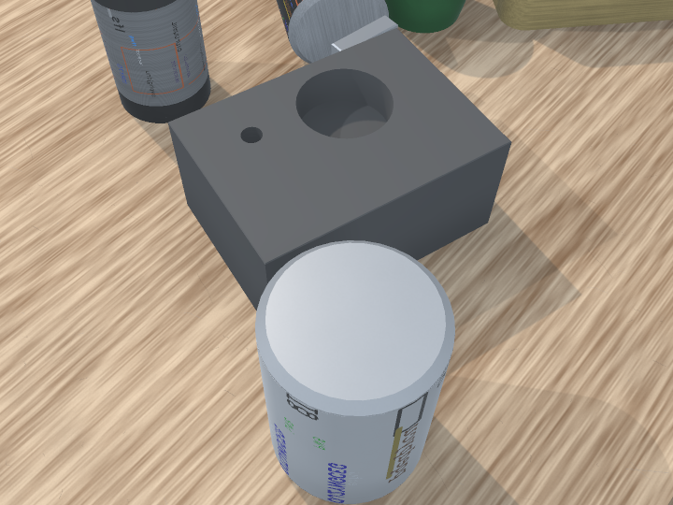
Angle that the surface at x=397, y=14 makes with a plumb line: 12 degrees
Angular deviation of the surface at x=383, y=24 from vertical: 89 degrees
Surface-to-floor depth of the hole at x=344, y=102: 0.023m
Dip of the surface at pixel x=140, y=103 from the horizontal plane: 89 degrees
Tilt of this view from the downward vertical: 35 degrees
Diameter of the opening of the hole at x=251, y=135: 0.011m
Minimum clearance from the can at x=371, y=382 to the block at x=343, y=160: 0.026m
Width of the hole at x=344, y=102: 0.051m
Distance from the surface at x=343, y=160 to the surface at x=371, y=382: 0.144m
